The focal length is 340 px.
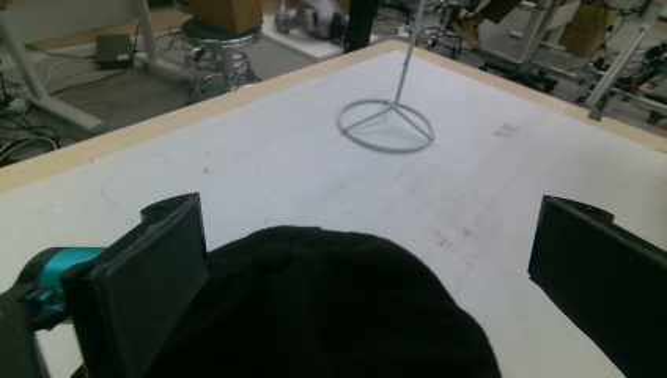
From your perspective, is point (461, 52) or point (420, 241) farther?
point (461, 52)

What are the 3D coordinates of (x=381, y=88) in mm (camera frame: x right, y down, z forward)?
(81, -169, 577)

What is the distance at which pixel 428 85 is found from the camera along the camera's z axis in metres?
0.608

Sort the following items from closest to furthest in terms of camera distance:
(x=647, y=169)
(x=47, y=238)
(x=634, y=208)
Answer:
(x=47, y=238), (x=634, y=208), (x=647, y=169)

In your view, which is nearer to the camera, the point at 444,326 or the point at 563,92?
the point at 444,326

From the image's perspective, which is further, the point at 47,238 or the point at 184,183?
the point at 184,183

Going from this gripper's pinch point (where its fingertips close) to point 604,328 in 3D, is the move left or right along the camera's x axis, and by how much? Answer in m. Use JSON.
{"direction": "right", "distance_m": 0.046}

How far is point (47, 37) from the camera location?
4.890 ft

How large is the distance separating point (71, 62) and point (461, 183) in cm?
228.8

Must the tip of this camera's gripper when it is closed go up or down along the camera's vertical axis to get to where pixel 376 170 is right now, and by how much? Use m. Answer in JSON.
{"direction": "up", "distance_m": 0.029}

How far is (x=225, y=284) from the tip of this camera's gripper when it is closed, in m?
0.089

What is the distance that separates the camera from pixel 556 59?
2.757 m

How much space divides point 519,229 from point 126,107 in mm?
1758

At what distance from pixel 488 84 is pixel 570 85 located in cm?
214.8

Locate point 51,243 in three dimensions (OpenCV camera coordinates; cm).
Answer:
(-23.9, 4.6, 28.6)

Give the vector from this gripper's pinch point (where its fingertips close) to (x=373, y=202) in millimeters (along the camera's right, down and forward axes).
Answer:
(33, 7, 250)

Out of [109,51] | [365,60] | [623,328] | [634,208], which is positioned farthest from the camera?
[109,51]

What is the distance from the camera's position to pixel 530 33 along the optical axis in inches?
93.25

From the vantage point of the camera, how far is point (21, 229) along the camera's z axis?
29.4 centimetres

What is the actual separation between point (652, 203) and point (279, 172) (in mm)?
452

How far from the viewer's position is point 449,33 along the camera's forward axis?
8.589 feet

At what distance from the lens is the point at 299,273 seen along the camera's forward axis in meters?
0.160

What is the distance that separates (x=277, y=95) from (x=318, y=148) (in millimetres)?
152

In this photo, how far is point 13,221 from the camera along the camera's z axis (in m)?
0.299

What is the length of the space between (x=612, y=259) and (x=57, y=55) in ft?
8.486

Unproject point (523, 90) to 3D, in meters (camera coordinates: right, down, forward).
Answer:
(0.372, -0.194, 0.667)

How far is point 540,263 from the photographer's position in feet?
0.292
